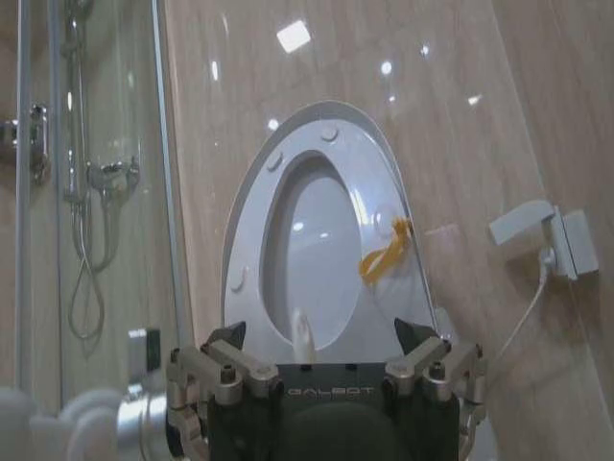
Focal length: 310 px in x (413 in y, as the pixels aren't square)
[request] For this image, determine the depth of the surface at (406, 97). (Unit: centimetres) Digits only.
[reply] 83.1
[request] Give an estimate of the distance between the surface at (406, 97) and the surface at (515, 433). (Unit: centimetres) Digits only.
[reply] 65.3
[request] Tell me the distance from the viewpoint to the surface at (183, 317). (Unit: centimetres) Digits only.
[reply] 102.9
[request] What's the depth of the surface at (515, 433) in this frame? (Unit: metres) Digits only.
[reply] 0.675
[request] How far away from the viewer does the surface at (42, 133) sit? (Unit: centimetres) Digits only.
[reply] 74.8
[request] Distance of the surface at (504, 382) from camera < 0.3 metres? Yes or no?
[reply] No
